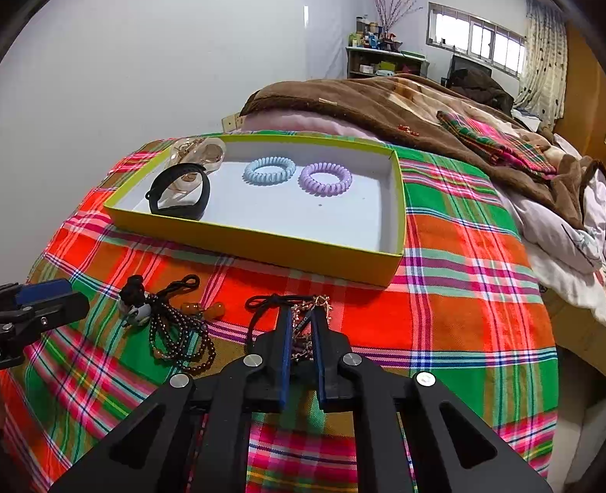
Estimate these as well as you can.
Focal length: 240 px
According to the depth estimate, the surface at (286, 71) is 1240 millimeters from the camera.
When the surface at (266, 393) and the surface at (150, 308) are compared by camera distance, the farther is the surface at (150, 308).
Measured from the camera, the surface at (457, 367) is 109 millimeters away.
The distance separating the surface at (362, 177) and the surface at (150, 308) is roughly 229 millimeters.
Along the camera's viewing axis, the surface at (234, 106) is 1080 millimeters out.
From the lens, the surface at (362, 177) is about 241 millimeters away.
